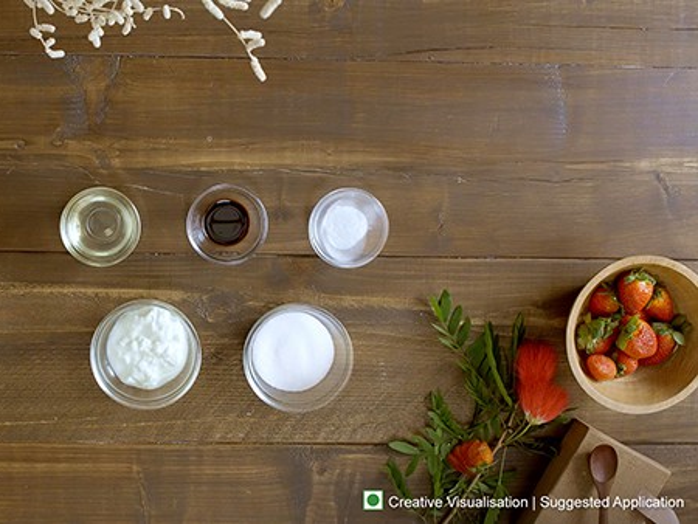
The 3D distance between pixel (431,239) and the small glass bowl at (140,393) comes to 0.31 meters.
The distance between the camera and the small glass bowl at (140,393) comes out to 1.24 meters.
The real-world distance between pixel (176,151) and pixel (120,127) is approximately 0.06 meters.
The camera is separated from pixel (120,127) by 1.25 meters.
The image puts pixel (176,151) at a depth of 1.25 meters.
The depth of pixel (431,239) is 1.26 meters.
